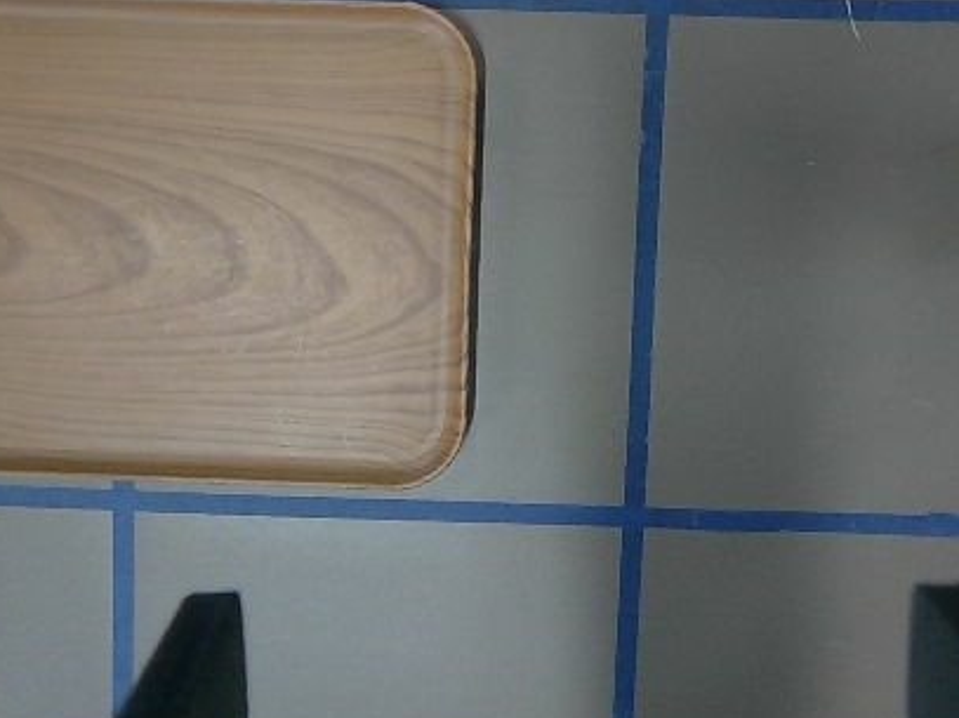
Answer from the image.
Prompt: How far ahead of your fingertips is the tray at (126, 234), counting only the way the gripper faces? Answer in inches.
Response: 13.8 in

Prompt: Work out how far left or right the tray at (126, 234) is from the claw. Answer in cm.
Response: left 18.1 cm

